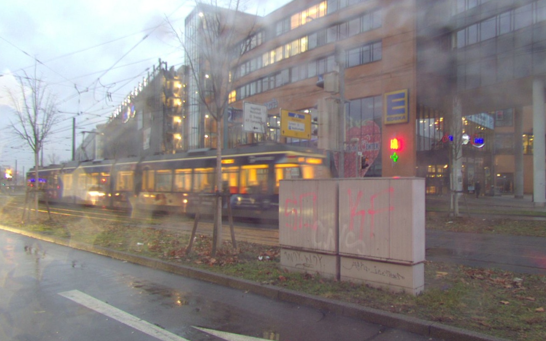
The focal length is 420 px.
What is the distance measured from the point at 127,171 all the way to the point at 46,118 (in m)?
9.16

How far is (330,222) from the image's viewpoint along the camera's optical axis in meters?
6.04

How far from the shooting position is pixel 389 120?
39.7 m

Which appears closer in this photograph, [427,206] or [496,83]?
[427,206]

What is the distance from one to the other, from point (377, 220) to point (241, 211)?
43.1 ft

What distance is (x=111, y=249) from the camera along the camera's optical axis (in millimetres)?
9213

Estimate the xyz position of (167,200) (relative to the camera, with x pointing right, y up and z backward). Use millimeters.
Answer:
(-5555, -1539, -22524)

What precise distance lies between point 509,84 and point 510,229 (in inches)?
935

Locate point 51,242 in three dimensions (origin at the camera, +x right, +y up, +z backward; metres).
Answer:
(-5.64, -1.80, -10.98)

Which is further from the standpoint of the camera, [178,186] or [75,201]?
[75,201]

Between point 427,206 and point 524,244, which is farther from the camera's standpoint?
point 524,244

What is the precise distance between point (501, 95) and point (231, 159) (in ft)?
101

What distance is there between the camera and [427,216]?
201 inches

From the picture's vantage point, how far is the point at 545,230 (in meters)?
14.8

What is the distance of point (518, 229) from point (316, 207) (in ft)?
41.9

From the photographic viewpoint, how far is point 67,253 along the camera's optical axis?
30.8 ft

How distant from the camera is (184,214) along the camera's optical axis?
21379 millimetres

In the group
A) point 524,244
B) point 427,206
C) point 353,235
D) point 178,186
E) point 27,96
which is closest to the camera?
point 427,206

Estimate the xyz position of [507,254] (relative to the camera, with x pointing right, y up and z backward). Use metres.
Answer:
(5.47, -1.91, -9.54)

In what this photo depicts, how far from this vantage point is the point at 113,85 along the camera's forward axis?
2237cm

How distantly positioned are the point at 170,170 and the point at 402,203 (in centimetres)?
1862

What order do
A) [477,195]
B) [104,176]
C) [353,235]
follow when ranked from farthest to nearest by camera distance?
[477,195]
[104,176]
[353,235]

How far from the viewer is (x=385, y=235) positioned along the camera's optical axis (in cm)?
543
